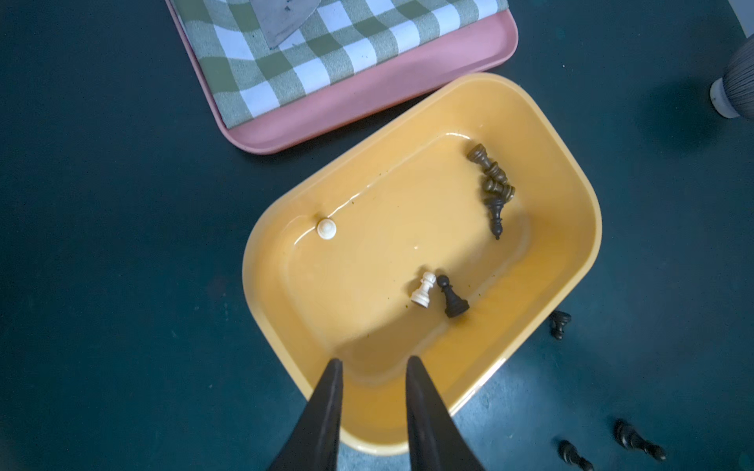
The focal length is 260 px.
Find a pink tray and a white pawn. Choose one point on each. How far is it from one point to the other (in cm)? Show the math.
Pink tray: pixel (480, 46), depth ≈ 26.6 cm
White pawn: pixel (420, 296), depth ≈ 21.6 cm
Offset in the image plane ≈ 23.5 cm
Depth offset = 26.6 - 21.6 = 5.0 cm
Distance = √(offset in the image plane² + depth offset²) = √(23.5² + 5.0²) = 24.0 cm
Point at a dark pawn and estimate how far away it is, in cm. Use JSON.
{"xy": [456, 305], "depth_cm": 21.9}
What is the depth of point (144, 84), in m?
0.215
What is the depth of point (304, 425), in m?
0.066
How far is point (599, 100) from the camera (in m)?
0.297
